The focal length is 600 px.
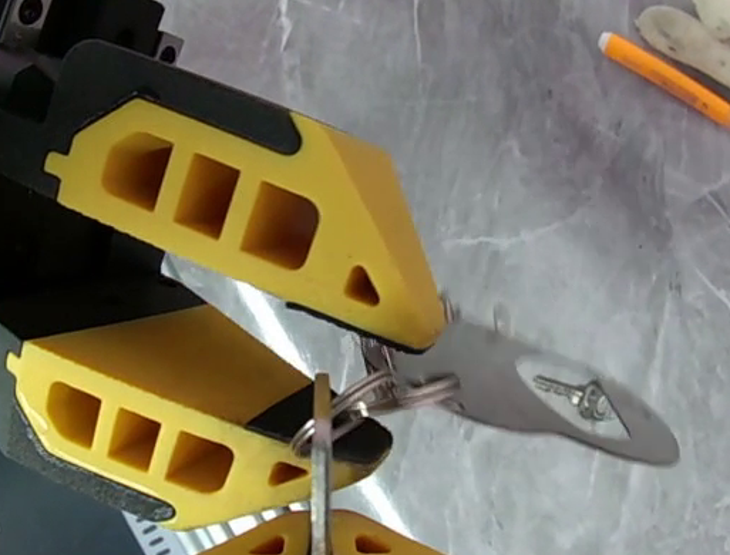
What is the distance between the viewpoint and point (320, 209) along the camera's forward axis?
8.2cm

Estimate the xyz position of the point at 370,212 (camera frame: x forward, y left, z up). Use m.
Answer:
(0.082, -0.001, 0.009)

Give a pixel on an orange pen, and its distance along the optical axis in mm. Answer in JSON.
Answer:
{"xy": [676, 83], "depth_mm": 325}

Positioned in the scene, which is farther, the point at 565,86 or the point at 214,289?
the point at 214,289

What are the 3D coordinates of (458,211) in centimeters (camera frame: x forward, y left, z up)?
(37.6, -5.9, 4.1)

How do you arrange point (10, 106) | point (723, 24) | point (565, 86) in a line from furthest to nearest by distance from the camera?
point (565, 86), point (723, 24), point (10, 106)

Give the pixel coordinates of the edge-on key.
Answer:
(318, 470)

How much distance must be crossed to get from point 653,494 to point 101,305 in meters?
0.34

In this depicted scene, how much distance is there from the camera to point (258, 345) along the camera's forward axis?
129mm

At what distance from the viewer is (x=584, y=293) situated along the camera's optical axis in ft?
1.14

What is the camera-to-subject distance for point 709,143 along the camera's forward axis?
1.080ft

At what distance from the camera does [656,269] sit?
0.34 meters

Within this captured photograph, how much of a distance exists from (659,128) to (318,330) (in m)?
0.26

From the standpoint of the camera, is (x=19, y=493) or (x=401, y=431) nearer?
(x=401, y=431)

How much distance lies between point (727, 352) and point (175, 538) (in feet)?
1.33

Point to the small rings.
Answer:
[373,389]

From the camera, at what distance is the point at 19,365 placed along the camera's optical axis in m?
0.09

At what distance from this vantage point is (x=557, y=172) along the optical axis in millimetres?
359

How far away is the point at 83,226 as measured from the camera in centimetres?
12.1

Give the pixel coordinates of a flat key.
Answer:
(565, 404)

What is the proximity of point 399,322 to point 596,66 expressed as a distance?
0.34 metres
